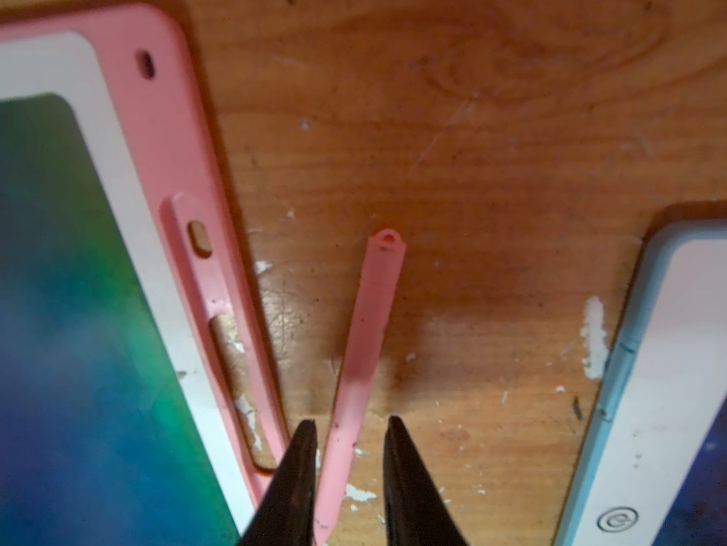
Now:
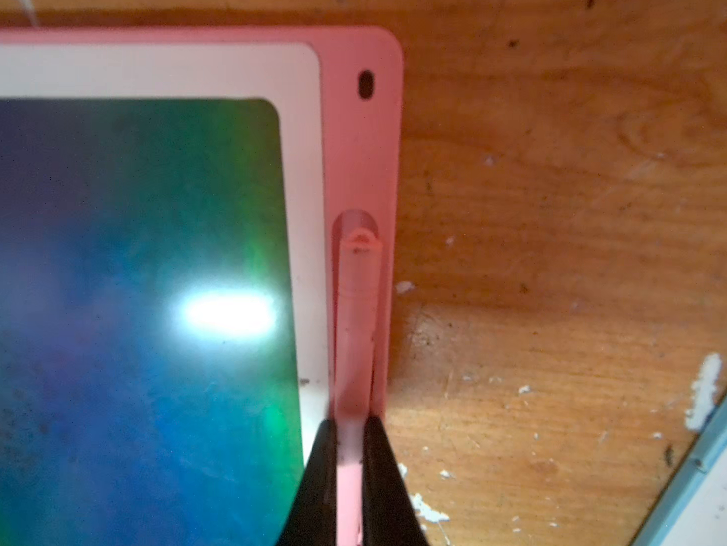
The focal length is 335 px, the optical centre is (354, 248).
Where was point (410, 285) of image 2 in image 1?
[265, 264]
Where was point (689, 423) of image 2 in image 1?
[589, 372]
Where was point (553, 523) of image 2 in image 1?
[481, 490]
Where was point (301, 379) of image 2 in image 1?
[178, 372]
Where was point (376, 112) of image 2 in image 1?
[165, 91]
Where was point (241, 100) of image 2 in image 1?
[34, 98]
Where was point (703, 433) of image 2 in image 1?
[604, 381]
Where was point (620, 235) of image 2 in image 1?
[460, 185]
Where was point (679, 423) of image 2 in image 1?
[579, 374]
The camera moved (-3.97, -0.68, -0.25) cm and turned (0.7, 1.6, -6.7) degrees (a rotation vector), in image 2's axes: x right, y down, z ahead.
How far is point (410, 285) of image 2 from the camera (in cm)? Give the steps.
Match in image 1: (265, 264)
Lens distortion: small
With the camera's turn undone = (265, 264) rotated by (-0.7, -1.6, 6.7) degrees = (253, 257)
Disparity in x = 253 - 410 = -157 px
Pixels from centre = 253 - 354 = -101 px
Depth = (focal length × move right - pixels from centre × move ahead) / disparity = (335 × (-3.97) - (-101) × (-0.25)) / (-157) = (-1329.95 - 25.25) / (-157) = -1355.2 / (-157) = 8.6 cm
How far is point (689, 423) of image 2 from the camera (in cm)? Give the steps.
Match in image 1: (589, 372)
Lens distortion: small, but non-square pixels can throw off triangulation
Depth ≈ 9.9 cm
